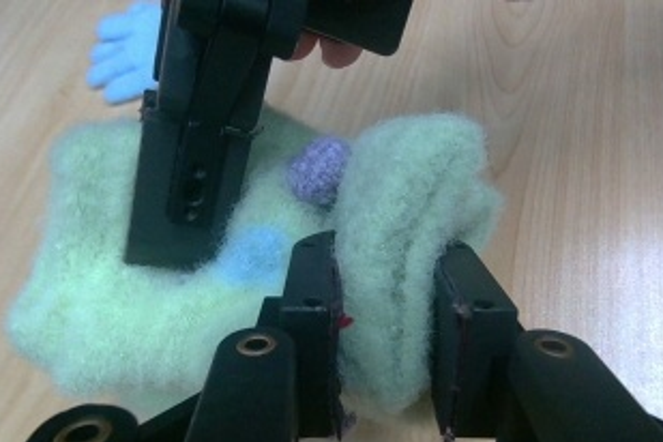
the small purple pompom at (316,166) width estimate - 1.2 centimetres
